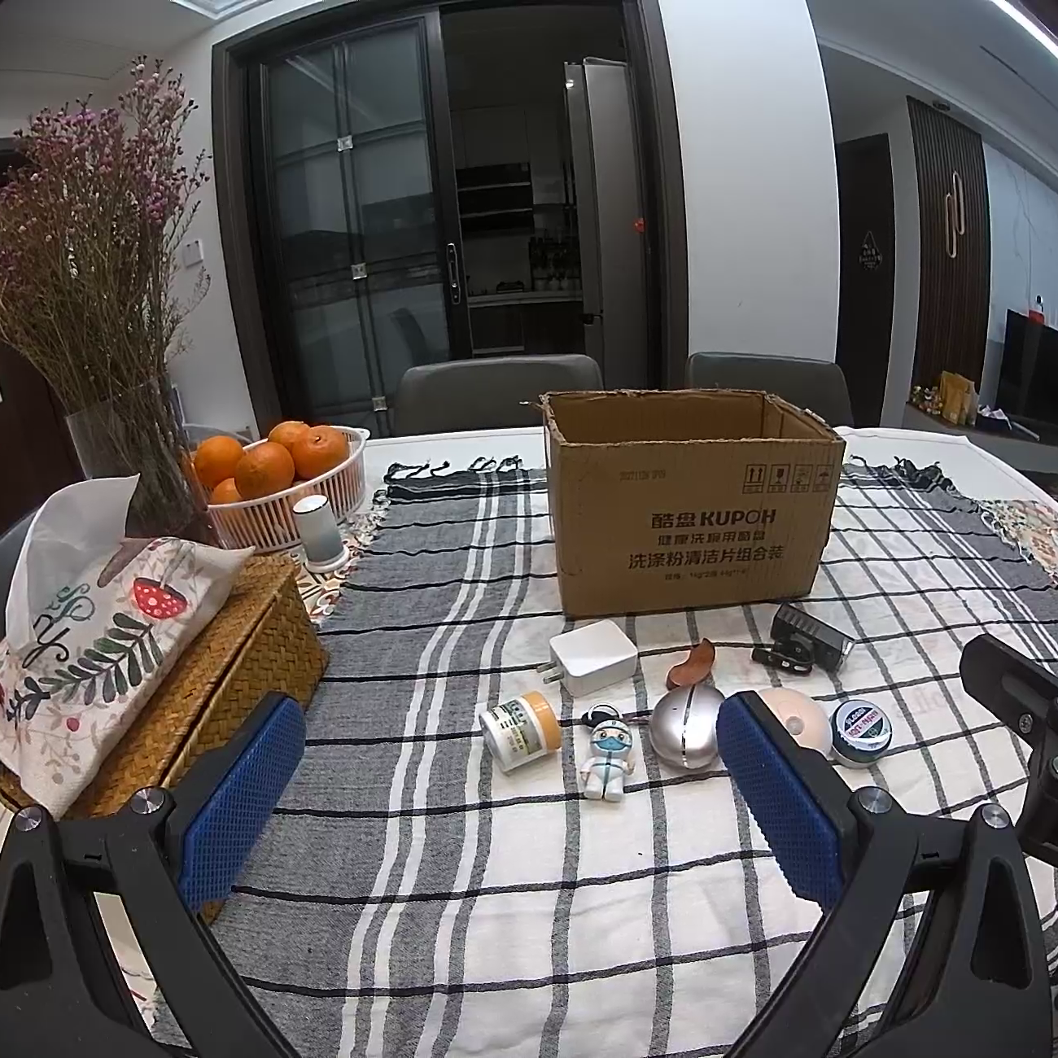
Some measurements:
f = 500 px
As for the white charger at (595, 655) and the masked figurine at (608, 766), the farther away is the white charger.
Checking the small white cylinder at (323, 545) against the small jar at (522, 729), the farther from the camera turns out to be the small white cylinder.
